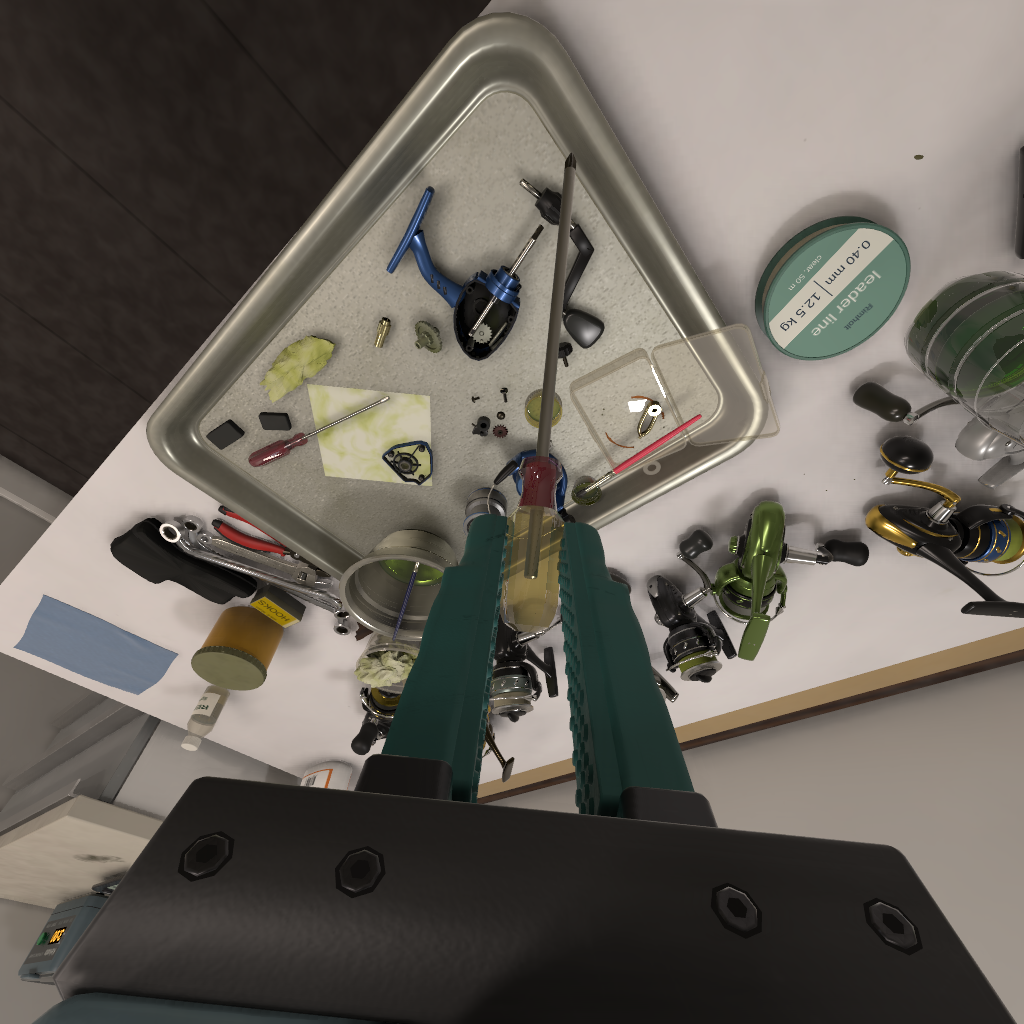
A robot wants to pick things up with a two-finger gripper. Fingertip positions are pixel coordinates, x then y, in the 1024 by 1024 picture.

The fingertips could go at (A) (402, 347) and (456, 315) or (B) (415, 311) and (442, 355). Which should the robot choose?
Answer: B

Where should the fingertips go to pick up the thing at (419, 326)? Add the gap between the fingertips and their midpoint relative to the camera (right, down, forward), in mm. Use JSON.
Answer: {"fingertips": [[419, 300], [438, 364]], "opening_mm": 49, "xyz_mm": [-62, -132, 379]}

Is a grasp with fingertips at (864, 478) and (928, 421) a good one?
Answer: No

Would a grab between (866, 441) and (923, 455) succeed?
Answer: Yes

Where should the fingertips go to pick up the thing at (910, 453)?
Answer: [[855, 452], [935, 449]]

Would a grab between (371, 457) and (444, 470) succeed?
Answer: Yes

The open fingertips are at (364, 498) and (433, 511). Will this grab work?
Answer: No

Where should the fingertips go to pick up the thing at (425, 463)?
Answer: [[370, 448], [446, 474]]

